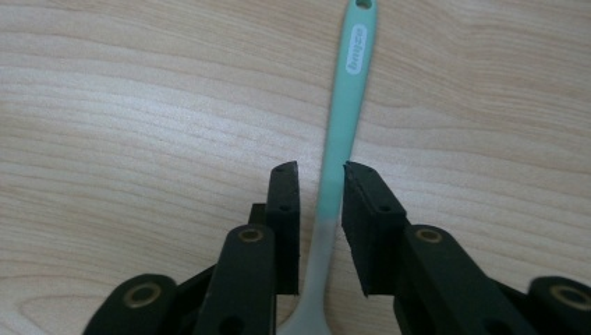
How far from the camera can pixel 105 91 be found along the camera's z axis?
0.455 ft

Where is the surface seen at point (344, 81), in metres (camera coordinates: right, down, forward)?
(0.023, -0.039, 0.137)

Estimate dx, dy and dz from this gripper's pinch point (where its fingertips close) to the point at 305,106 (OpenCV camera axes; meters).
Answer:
(-0.004, -0.034, 0.028)

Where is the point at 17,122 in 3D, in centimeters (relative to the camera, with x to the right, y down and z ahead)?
(-12.5, -2.0, 13.6)

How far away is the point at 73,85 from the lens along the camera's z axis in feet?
0.455

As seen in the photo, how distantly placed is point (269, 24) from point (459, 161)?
0.110m

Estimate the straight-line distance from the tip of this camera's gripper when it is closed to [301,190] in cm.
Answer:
2.0

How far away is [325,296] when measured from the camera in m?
0.131

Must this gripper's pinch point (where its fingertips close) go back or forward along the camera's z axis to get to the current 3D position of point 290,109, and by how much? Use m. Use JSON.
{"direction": "forward", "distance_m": 0.028}

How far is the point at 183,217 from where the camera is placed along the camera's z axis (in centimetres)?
13.3

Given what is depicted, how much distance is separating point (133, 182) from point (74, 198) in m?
0.026

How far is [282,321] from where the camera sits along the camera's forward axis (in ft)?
0.419

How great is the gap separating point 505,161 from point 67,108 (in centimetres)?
20.3

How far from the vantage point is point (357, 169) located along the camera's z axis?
96 millimetres

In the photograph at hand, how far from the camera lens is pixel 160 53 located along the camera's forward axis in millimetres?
142

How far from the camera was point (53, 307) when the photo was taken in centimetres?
12.6

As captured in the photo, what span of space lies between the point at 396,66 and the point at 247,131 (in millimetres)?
77

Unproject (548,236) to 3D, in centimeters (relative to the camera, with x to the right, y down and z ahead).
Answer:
(11.5, 3.1, 13.6)

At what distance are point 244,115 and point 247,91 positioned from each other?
0.45 inches

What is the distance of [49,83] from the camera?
0.139 m

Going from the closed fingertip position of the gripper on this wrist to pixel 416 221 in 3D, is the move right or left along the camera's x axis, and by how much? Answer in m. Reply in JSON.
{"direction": "right", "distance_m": 0.045}

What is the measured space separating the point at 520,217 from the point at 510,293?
0.095 meters
